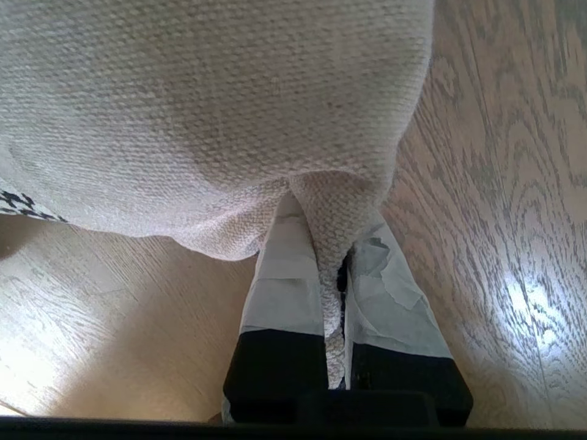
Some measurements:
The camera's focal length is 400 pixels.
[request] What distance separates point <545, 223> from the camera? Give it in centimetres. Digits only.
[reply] 32.2
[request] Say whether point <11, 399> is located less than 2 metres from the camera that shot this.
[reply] yes
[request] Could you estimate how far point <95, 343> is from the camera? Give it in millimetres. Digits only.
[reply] 751
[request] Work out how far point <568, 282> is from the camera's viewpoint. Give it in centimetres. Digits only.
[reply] 35.3
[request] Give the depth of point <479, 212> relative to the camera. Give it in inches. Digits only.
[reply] 13.1
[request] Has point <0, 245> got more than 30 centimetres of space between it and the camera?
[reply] yes
